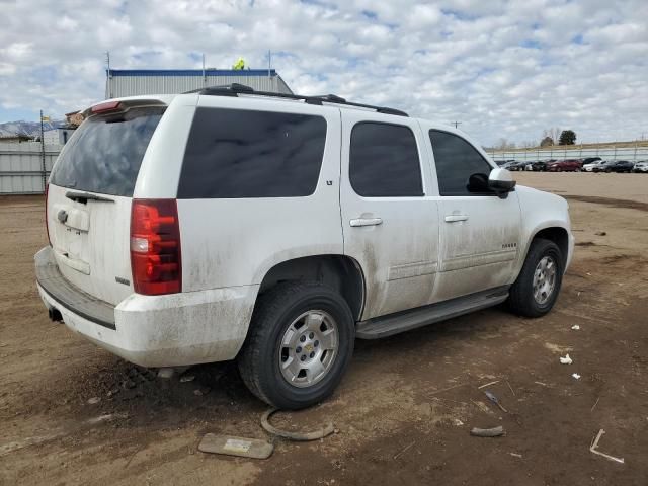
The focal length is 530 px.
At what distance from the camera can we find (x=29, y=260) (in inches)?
313

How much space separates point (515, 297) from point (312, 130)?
3016 mm

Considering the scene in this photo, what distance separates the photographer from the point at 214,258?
2896 millimetres

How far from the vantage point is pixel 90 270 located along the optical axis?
3.14 m

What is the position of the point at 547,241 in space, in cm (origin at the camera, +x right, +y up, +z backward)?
(228, 2, -540)

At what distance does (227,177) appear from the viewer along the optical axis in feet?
9.89

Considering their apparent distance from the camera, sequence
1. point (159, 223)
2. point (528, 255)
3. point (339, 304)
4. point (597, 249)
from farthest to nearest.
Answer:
point (597, 249)
point (528, 255)
point (339, 304)
point (159, 223)

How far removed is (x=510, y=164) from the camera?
68.3m

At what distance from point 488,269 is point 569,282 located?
3.05 m

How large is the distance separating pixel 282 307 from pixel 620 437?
2178mm

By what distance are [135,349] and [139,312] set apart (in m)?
0.21

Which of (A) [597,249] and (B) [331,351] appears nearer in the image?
(B) [331,351]

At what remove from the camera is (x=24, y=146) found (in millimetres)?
19438

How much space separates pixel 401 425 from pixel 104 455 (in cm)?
173

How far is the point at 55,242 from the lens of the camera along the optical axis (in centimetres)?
368

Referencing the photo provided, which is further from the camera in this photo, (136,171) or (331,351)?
(331,351)

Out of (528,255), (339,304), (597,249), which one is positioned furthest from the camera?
(597,249)

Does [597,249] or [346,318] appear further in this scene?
[597,249]

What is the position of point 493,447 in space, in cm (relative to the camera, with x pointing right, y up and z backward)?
(99, -119, -307)

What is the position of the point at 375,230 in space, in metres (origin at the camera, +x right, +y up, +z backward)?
(0.36, 0.09, -3.68)

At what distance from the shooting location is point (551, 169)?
6059 cm

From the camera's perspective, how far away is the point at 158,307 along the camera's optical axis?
9.04 ft

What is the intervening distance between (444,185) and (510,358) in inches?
60.9
